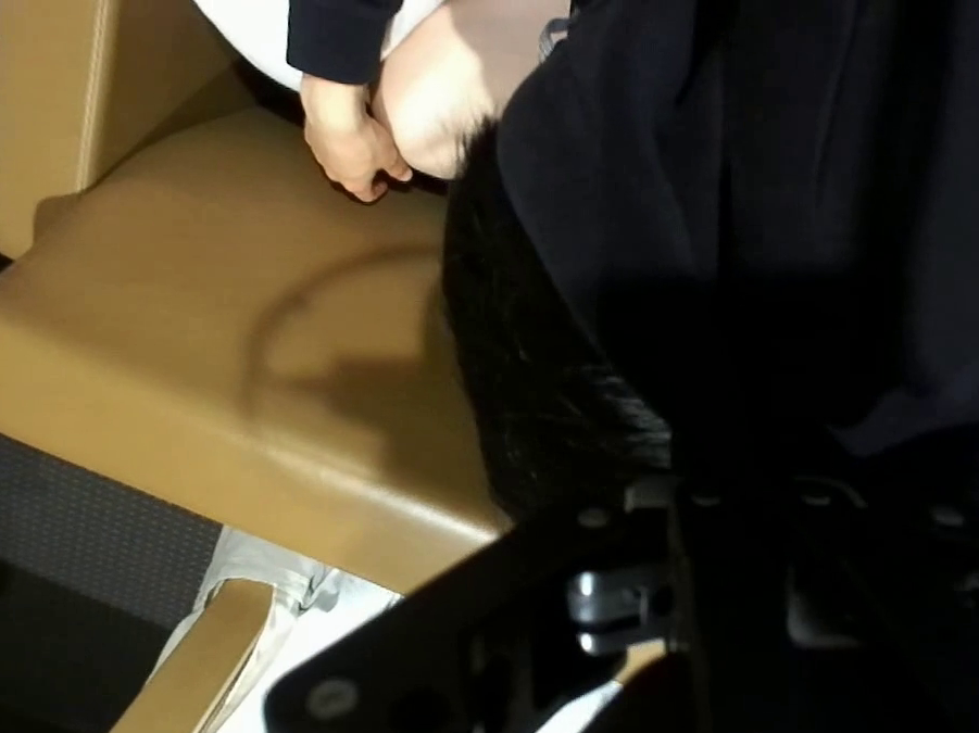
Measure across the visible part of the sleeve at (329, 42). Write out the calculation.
True size ≈ 7.3 cm
Opposite edges: (288, 42), (383, 42)
Apparent size = 383 − 288 = 95 px
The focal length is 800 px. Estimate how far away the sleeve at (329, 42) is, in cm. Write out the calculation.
Depth = focal length × true size / apparent size = 800 × 7.3 / 95 = 61.5 cm
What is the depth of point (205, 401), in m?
0.682
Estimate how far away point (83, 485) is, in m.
1.771
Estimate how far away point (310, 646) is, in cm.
91.3
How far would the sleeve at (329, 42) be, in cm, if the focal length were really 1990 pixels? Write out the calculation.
Depth = focal length × true size / apparent size = 1990 × 7.3 / 95 = 152.9 cm
